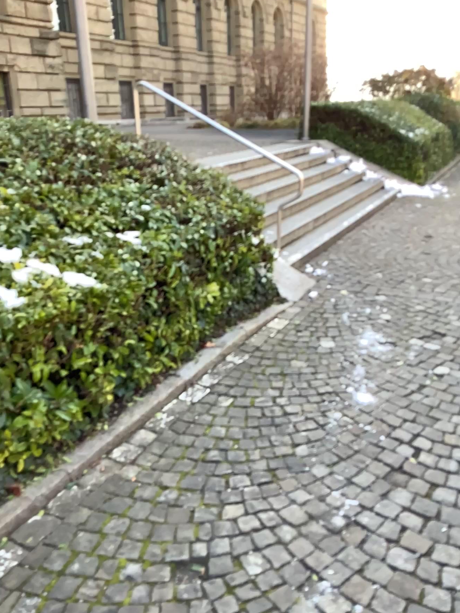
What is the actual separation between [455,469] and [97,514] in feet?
5.41

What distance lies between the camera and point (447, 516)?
2.28 metres

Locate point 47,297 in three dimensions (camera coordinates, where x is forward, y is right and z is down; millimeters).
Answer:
(2590, -854, -44)

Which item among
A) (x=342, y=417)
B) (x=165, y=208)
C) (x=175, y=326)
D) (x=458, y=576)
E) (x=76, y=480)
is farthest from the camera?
(x=165, y=208)

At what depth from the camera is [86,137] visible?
4.42m

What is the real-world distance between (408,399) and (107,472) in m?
1.76

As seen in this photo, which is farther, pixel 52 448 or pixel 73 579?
pixel 52 448

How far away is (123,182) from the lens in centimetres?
388

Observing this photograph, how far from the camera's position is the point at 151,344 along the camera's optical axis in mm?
3257

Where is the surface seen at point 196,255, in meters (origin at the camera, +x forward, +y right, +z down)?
(3.74, -0.23, -0.35)

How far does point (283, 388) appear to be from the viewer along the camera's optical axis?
3.38 metres

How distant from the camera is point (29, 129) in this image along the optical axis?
4104 millimetres

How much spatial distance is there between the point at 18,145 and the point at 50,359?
189cm

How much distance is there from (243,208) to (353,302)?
50.6 inches

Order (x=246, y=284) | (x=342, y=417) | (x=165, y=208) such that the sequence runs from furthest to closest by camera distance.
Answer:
1. (x=246, y=284)
2. (x=165, y=208)
3. (x=342, y=417)

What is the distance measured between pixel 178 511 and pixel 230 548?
0.32 metres

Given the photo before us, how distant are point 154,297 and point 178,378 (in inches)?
21.9

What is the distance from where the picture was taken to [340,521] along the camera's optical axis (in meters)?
2.26

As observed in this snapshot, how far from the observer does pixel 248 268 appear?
4.33 m

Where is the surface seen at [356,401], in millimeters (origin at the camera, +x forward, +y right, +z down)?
(3213, 737, 557)

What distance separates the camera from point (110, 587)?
6.49 ft

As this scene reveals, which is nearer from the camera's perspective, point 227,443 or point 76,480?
point 76,480

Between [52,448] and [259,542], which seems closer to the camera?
[259,542]
